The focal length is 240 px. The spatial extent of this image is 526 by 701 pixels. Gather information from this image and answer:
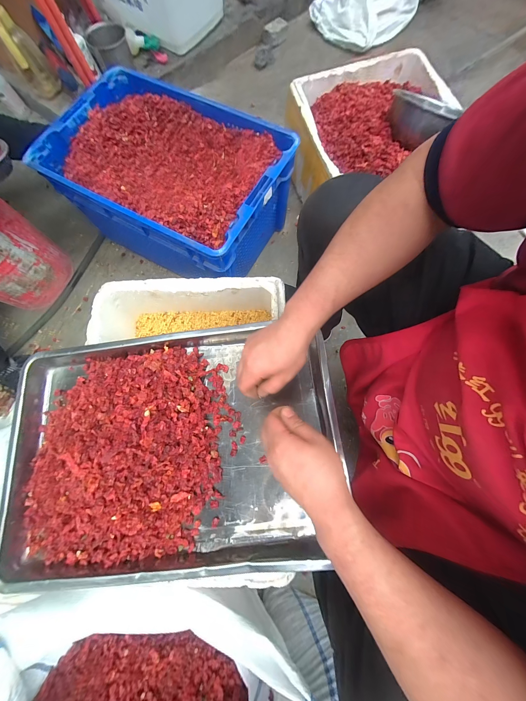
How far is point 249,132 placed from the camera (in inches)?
27.24

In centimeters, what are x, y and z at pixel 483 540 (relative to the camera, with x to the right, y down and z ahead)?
(25.6, 22.0, 28.2)

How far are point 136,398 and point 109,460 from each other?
0.315ft

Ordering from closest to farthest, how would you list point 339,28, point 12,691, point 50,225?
point 12,691 → point 50,225 → point 339,28

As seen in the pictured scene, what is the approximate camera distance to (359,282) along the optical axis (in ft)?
0.988

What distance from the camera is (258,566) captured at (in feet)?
1.178

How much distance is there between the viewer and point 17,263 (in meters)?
0.727

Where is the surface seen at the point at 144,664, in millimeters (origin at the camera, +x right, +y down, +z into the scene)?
(-249, 658, 509)

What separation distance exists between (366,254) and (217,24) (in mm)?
1632

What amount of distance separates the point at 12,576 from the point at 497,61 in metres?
2.623

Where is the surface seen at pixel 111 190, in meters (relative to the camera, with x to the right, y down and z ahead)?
(-0.391, -0.413, 0.626)

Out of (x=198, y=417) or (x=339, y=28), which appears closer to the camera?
(x=198, y=417)

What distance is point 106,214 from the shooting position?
69.5 cm

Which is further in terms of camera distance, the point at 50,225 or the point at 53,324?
the point at 50,225

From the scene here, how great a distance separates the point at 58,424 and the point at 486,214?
2.334 feet

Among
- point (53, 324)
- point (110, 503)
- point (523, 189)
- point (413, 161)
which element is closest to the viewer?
point (523, 189)

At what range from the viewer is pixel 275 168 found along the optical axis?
0.631 m

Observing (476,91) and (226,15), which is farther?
(476,91)

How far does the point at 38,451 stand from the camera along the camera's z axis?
47.5cm

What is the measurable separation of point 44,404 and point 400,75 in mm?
1451

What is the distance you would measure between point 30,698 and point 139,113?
4.658ft

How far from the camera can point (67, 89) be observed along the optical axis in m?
0.996

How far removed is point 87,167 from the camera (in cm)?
67.7
